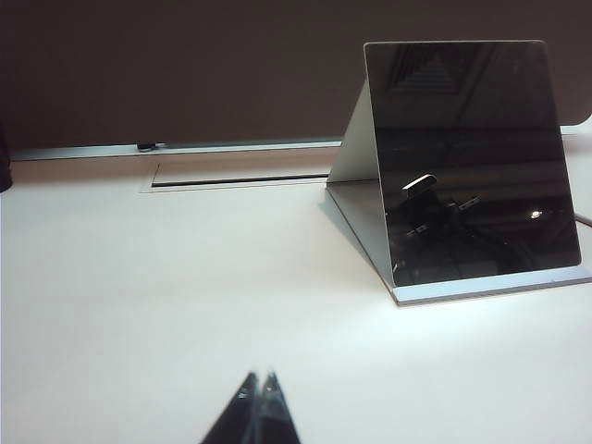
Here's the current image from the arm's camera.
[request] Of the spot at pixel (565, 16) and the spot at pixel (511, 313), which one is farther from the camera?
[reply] spot at pixel (565, 16)
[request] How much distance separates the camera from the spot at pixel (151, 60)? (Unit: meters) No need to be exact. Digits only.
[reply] 0.61
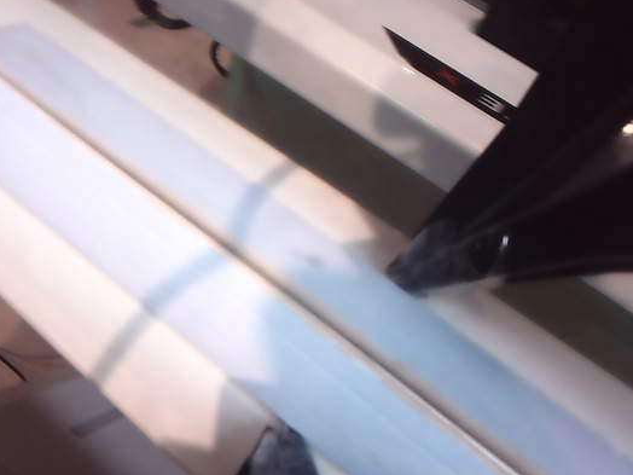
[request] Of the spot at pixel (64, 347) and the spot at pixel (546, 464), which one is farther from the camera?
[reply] spot at pixel (64, 347)
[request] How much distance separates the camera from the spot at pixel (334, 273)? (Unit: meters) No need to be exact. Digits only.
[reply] 0.11
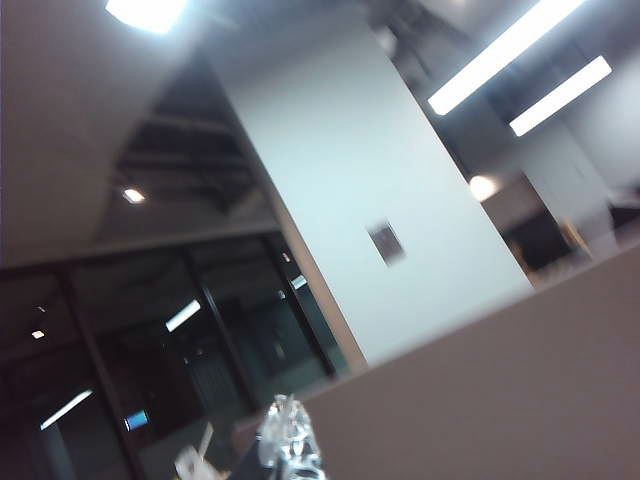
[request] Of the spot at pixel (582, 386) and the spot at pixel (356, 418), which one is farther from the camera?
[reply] spot at pixel (356, 418)
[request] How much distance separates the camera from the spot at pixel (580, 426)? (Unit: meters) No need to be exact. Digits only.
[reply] 0.70
